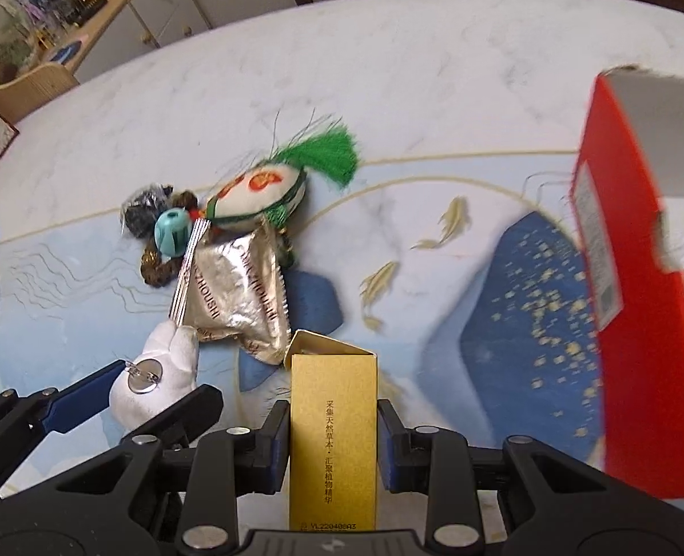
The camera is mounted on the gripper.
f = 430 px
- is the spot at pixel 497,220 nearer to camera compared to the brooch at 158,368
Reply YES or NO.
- NO
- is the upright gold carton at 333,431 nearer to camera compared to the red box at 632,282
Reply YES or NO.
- YES
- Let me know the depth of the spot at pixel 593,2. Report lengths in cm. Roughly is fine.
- Somewhere near 37 cm.
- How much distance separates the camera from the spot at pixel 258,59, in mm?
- About 441 mm.
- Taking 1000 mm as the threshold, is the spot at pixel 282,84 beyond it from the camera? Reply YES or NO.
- NO
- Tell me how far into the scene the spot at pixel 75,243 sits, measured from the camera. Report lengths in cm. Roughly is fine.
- 39 cm from the camera.
